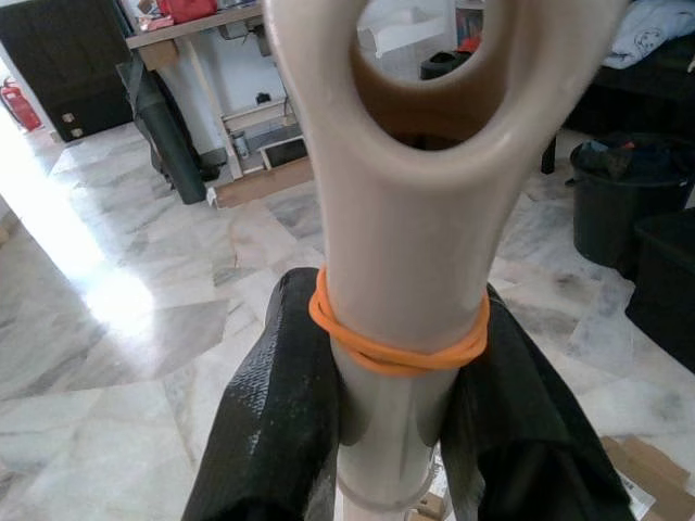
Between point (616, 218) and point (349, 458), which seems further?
point (616, 218)

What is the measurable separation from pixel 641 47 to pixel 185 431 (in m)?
1.427

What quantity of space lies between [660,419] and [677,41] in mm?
890

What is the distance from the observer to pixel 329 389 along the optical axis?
0.211 feet

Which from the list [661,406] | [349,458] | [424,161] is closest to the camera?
[424,161]

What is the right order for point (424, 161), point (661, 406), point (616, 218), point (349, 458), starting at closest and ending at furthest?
1. point (424, 161)
2. point (349, 458)
3. point (661, 406)
4. point (616, 218)

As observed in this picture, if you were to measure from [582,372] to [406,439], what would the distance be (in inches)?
40.15

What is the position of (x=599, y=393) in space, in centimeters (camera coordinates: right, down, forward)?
(50.7, 27.8, 90.7)

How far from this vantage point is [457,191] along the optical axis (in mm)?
62

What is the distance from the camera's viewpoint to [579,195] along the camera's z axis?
1.136 meters

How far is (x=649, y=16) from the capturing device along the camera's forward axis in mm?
1098

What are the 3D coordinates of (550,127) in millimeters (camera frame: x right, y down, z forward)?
(29, -19, 65)

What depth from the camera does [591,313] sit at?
3.501 ft

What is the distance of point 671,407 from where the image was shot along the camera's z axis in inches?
33.84

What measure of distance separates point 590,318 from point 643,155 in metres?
0.409

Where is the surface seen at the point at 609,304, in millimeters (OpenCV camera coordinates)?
(626, 113, 1076)

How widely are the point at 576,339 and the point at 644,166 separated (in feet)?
1.421

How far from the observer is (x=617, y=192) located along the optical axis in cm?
102.5

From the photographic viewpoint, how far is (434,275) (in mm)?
71

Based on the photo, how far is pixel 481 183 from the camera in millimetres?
63

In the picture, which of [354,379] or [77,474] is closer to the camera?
[354,379]

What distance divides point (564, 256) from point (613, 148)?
30.8 cm

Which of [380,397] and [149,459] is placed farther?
[149,459]
